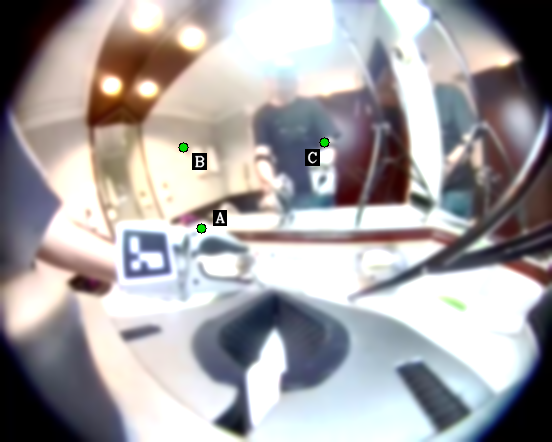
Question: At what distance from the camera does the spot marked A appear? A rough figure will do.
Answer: 0.20 m

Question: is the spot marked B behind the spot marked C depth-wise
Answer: yes

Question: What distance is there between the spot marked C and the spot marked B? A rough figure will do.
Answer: 1.60 m

